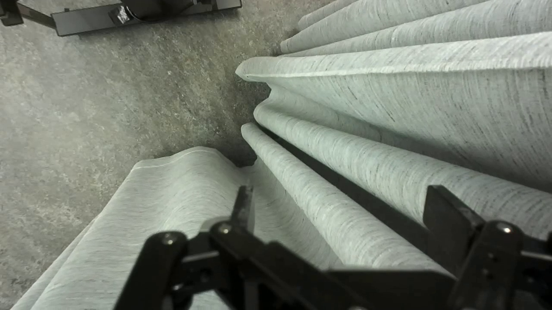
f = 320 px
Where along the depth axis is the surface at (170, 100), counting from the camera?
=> 1.28 meters from the camera.
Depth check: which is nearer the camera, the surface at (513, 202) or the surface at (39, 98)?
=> The surface at (513, 202), it seems.
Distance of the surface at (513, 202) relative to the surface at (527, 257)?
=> 0.09 meters or so.
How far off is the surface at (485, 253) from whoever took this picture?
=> It's about 0.09 meters away.
